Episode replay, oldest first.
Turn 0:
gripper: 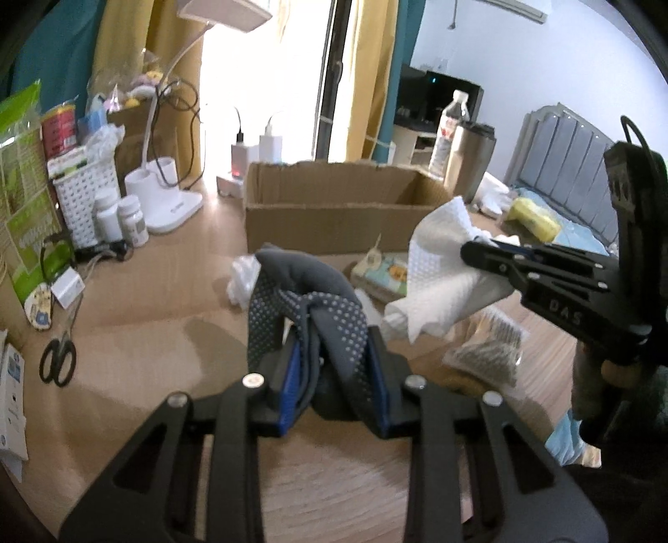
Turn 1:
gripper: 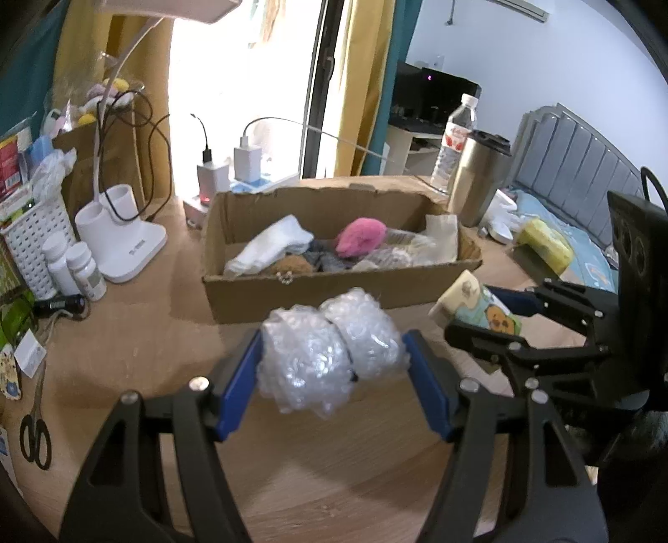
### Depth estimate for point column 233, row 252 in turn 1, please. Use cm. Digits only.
27.0

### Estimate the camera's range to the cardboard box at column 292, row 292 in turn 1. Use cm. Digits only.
18.8

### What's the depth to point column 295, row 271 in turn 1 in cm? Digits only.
18.7

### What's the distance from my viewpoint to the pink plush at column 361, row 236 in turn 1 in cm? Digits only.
23.6

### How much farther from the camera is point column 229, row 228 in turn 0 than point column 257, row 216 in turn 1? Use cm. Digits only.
4.1

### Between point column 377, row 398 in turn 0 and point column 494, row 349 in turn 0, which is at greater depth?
point column 494, row 349 in turn 0

